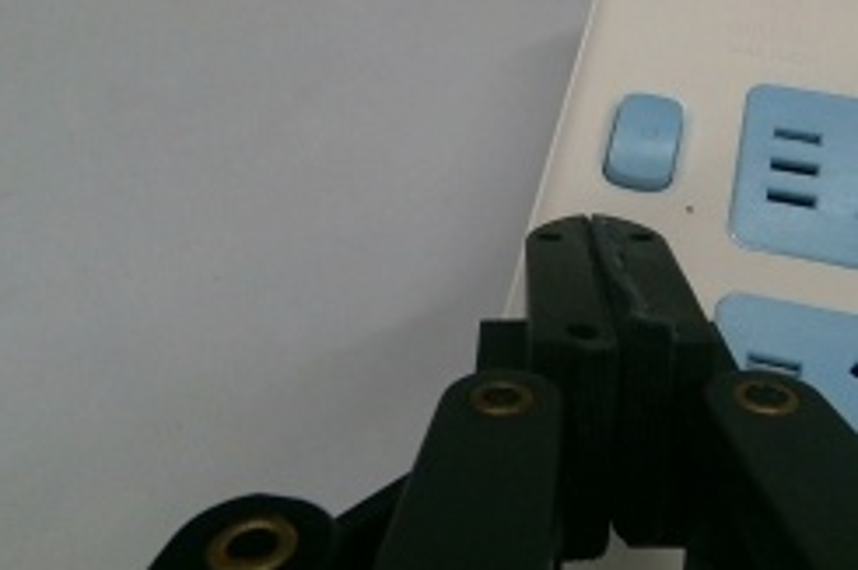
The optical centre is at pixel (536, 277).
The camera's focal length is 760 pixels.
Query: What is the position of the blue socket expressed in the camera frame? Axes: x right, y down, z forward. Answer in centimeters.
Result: (5.0, -1.6, 12.3)
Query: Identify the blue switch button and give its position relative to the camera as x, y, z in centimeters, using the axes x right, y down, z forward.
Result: (1.8, -2.3, 12.7)
